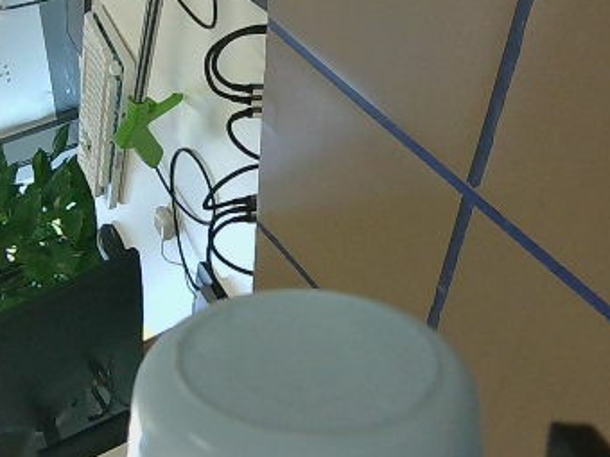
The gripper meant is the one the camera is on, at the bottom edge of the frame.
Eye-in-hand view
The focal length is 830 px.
Input: How far left/right, up/down and in/out from the fingertips is the white IKEA cup? (in cm)
Output: right by 0.0 centimeters; up by 2.0 centimeters; back by 3.4 centimeters
